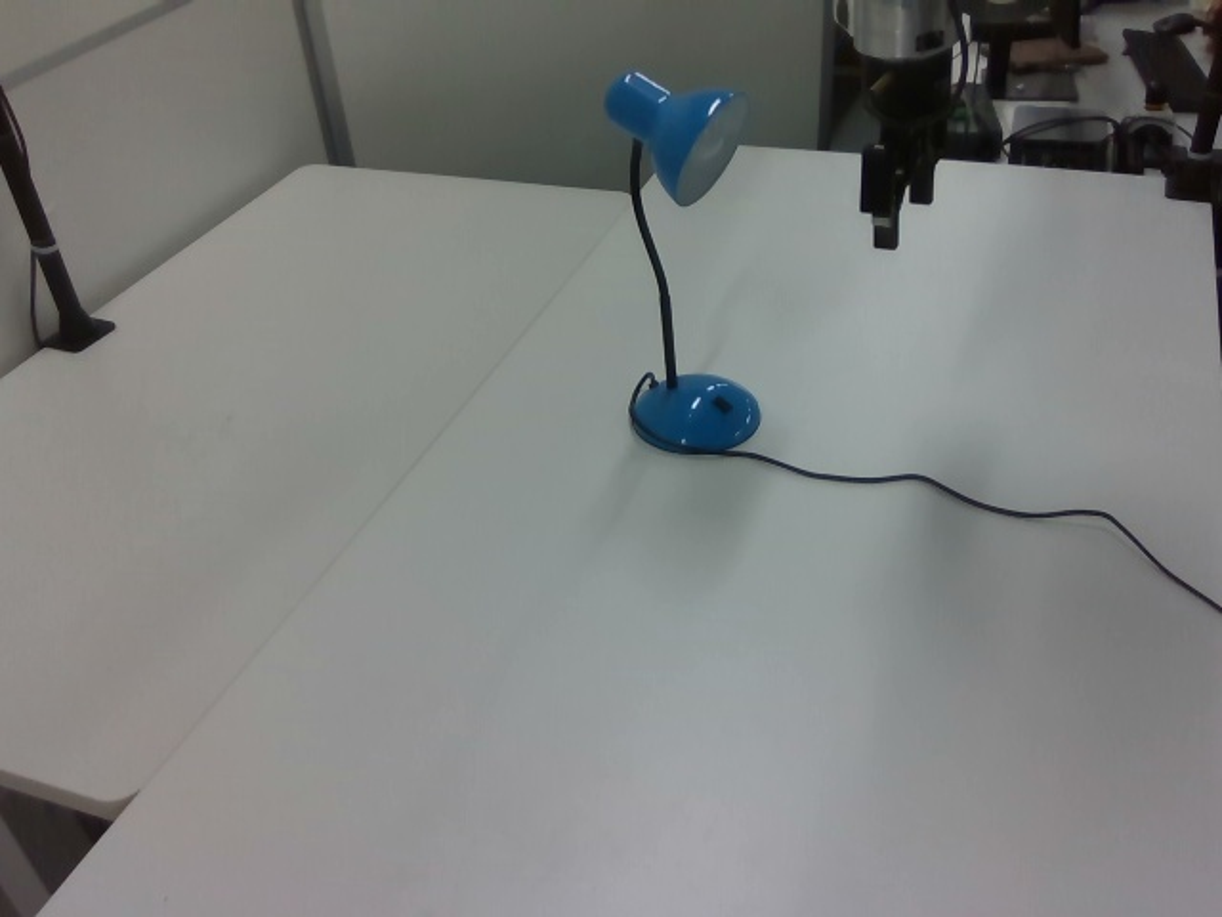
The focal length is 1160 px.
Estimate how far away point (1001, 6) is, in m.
0.819
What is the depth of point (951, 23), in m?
0.943
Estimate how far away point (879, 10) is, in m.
0.932
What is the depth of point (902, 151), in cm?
100.4
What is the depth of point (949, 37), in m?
0.948
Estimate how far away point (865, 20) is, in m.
0.946
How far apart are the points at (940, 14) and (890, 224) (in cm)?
18.0
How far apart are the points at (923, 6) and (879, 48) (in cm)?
4.7
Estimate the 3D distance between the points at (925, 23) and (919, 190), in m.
0.200
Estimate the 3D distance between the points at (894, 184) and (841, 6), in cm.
16.0
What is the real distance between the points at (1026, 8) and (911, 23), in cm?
12.5
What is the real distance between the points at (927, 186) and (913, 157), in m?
0.091
